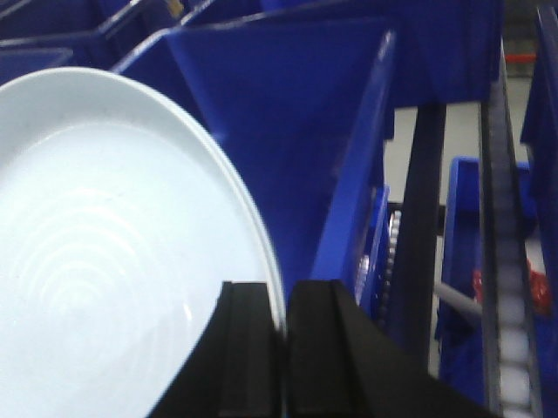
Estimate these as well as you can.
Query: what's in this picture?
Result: A round white plate-like object fills the left side next to dark gripper fingers, with blurry blue bins and dark rails behind.
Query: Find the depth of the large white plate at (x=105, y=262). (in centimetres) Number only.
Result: 16.1
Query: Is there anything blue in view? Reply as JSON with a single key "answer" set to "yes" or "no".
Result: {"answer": "yes"}
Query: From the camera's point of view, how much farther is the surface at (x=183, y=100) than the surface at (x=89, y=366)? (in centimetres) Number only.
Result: 50.5
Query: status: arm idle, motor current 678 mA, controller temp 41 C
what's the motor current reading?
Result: The motor current is 678 mA.
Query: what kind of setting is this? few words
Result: Storage rack with bins
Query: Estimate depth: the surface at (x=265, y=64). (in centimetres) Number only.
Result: 59.0
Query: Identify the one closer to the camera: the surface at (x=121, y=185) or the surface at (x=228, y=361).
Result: surface at (x=228, y=361)
